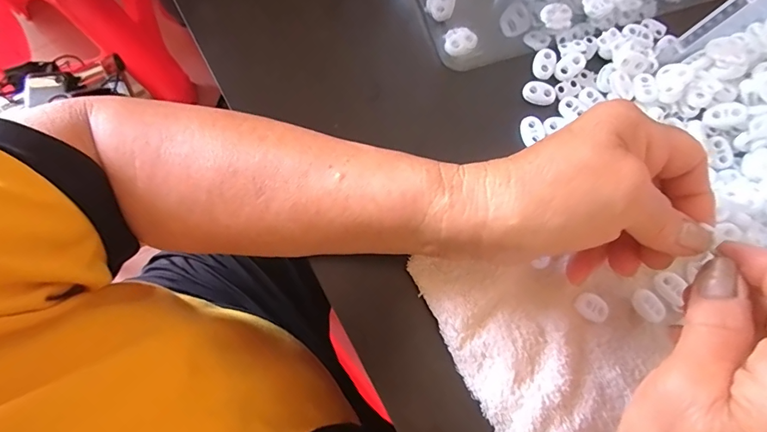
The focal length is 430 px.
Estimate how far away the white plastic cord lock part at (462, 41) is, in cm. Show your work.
Edge pixels: (444, 41), (478, 41)
True size ≈ 2.4 cm
Size in pixels = 478 - 444 = 34 px
Depth = focal length * true size / size in pixels = 430 * 2.4 / 34 = 30.4 cm
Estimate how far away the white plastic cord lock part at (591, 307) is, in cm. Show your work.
Edge pixels: (578, 295), (606, 319)
True size ≈ 2.2 cm
Size in pixels = sqrt((606 - 578)^2 + (319 - 295)^2) = 37 px
Depth = focal length * true size / size in pixels = 430 * 2.2 / 37 = 25.6 cm
